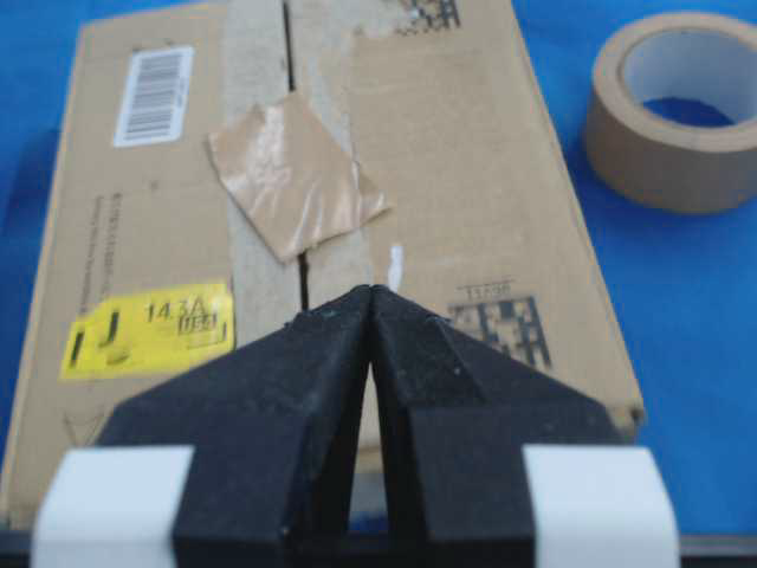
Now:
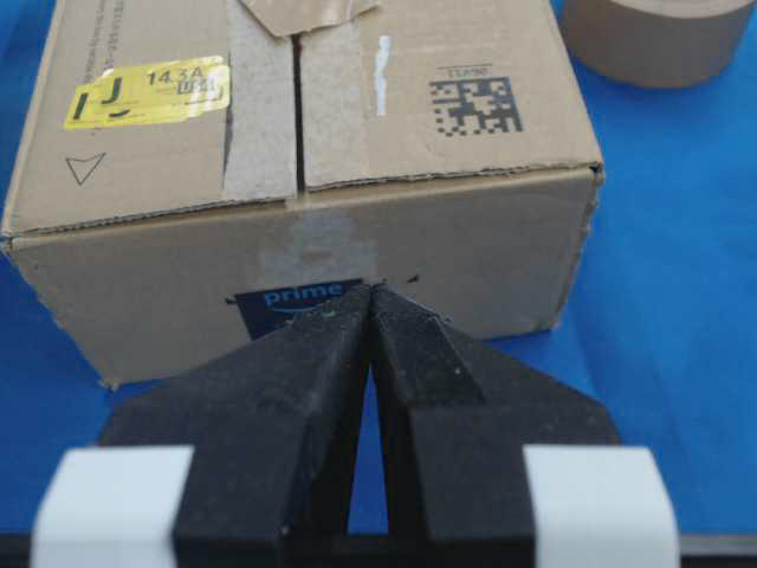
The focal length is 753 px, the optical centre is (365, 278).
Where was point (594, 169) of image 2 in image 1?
[634, 416]
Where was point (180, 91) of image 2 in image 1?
[181, 331]
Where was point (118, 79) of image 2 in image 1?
[115, 314]
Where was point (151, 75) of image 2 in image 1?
[150, 308]
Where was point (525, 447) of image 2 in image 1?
on the gripper
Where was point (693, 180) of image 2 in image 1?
[737, 332]
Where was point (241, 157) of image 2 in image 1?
hidden
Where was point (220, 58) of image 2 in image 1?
[222, 285]
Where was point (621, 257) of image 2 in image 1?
[664, 433]
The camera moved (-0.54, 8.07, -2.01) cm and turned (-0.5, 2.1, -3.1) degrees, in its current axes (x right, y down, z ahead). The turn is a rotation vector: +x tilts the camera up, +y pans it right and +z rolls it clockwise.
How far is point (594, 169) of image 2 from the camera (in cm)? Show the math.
Same point in image 1: (634, 416)
Lens distortion: small
Without the rotation = (634, 416) rotated by (0.5, -2.1, 3.1) degrees = (595, 421)
Disparity in y = 421 − 169 = 252 px
Pixels from centre = 421 − 278 = 143 px
Depth = (focal length × move down − pixels from centre × move ahead) / disparity = (753 × 8.07 − 143 × (-2.01)) / 252 = (6076.71 − (-287.43)) / 252 = 6364.14 / 252 = 25.3 cm
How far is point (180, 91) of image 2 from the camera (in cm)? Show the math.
Same point in image 1: (181, 331)
Lens distortion: small
Without the rotation = (181, 331) rotated by (0.5, -2.1, 3.1) degrees = (149, 314)
Disparity in y = 314 − 91 = 223 px
Pixels from centre = 314 − 278 = 36 px
Depth = (focal length × move down − pixels from centre × move ahead) / disparity = (753 × 8.07 − 36 × (-2.01)) / 223 = (6076.71 − (-72.36)) / 223 = 6149.07 / 223 = 27.6 cm
